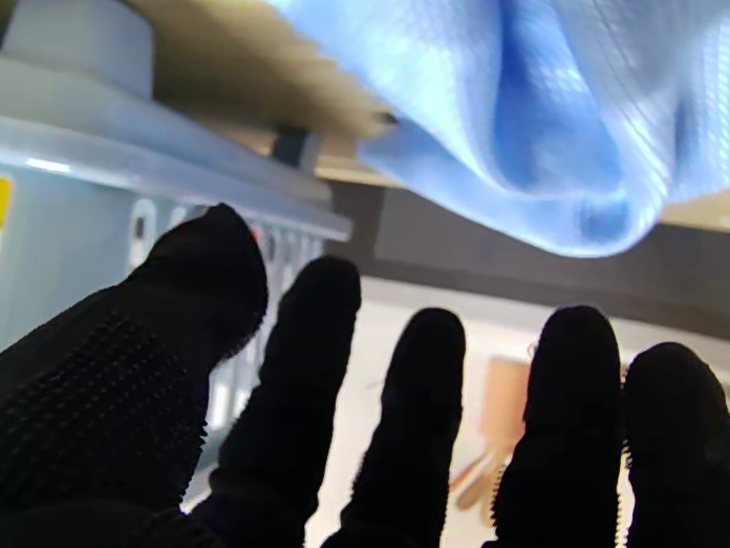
Query: So how far away from us is the surface at x=27, y=292 in this picture, in cm?
Result: 18.7
Query: Estimate the distance that separates the surface at x=656, y=112 and the surface at x=66, y=9. Report lengths in cm.
Result: 19.6
Query: Pick the farther one: the surface at x=484, y=144 or the surface at x=199, y=137.
Result: surface at x=199, y=137
Query: Compute the norm of the vector from the surface at x=27, y=292 to the surface at x=364, y=213. Report lengths in cm.
Result: 44.9
